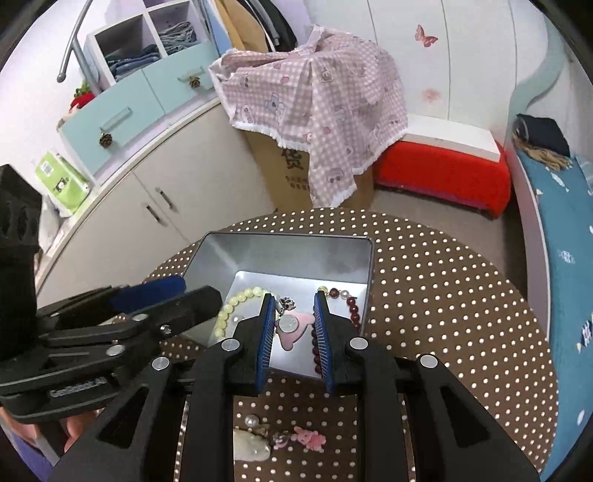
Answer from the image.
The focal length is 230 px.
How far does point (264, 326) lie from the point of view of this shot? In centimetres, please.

9.2 centimetres

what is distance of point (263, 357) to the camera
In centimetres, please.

7.7 centimetres

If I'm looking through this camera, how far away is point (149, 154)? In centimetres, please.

62.7 centimetres

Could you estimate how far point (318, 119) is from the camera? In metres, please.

0.605 metres

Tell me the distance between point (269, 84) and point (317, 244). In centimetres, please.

71.0 centimetres

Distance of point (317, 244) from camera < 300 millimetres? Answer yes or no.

yes

